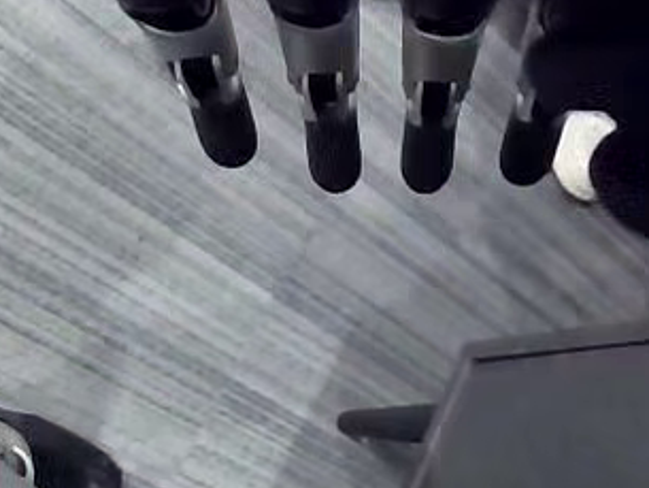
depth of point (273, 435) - 68cm
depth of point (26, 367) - 62cm
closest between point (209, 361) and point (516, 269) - Point (209, 361)
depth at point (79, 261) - 64cm
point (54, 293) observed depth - 63cm
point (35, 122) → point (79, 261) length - 13cm
